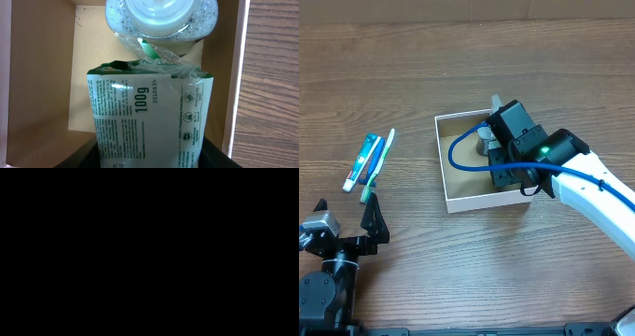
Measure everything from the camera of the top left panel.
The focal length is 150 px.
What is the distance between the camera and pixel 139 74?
0.202 ft

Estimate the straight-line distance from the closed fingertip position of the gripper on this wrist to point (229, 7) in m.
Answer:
0.124

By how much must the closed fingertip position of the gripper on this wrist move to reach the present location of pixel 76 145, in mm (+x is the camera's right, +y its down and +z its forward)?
(-93, 46, 100)

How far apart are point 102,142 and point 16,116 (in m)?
0.134

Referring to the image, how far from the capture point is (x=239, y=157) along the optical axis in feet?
0.678

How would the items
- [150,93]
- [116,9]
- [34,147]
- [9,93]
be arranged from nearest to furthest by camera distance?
1. [150,93]
2. [116,9]
3. [9,93]
4. [34,147]

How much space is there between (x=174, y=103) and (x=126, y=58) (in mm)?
160

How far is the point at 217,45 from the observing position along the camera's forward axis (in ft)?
0.496

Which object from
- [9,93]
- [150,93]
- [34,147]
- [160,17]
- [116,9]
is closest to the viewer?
[150,93]

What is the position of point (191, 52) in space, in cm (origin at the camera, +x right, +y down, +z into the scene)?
(5.8, -4.1, 20.5)

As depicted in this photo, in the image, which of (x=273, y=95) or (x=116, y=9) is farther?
(x=273, y=95)

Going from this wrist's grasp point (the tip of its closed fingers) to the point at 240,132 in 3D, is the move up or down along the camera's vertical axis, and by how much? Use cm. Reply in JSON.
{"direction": "down", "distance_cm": 3.2}

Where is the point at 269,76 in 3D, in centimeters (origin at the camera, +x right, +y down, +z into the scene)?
(16.0, -0.9, 19.8)

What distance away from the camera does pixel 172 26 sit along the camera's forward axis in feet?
0.312

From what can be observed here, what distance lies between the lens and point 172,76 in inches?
2.43

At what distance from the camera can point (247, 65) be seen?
0.200m

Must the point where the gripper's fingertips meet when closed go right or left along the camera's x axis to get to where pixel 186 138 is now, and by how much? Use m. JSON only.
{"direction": "right", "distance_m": 0.017}

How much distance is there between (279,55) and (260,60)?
24mm

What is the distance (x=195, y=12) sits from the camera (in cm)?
10.2

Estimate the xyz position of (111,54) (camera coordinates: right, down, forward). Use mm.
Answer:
(-52, -40, 214)

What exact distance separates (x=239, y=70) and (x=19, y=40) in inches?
7.57

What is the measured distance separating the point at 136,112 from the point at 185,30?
7.1 cm

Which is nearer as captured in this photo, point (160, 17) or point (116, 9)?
point (160, 17)

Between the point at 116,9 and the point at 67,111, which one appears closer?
the point at 116,9

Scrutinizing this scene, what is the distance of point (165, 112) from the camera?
0.065 m

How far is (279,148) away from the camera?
202 millimetres
